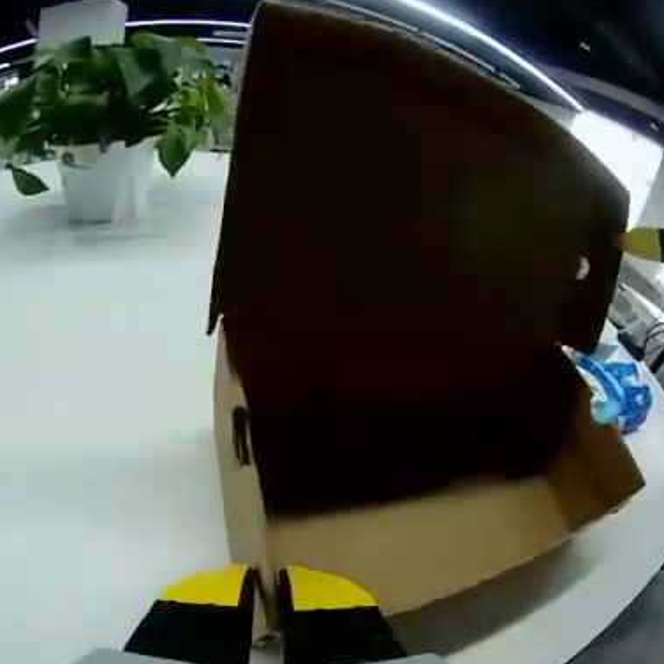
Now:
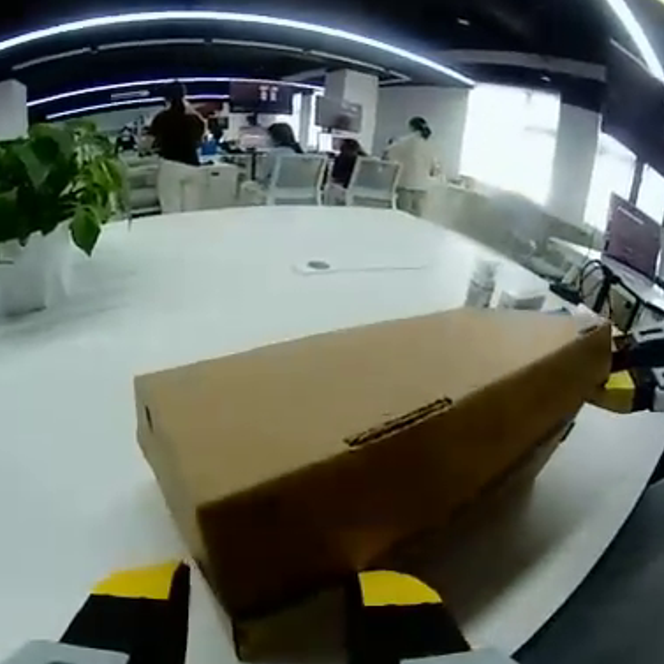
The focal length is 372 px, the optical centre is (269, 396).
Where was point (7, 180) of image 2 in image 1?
[99, 84]
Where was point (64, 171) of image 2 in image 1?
[163, 86]
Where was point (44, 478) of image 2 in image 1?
[79, 405]
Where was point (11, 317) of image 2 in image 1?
[75, 225]
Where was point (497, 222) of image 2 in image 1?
hidden
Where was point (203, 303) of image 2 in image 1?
hidden
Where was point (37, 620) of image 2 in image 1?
[40, 563]
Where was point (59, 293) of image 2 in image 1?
[130, 210]
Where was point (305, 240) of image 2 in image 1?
hidden
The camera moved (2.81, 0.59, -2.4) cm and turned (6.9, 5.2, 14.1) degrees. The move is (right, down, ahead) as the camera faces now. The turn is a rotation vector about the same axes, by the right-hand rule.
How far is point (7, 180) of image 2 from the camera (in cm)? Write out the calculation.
In image 1: (99, 84)
Lens distortion: too large to triangulate
Estimated depth ≈ 31.5 cm
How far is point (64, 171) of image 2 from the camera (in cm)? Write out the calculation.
In image 1: (163, 86)
Lens distortion: too large to triangulate
Estimated depth ≈ 37.5 cm
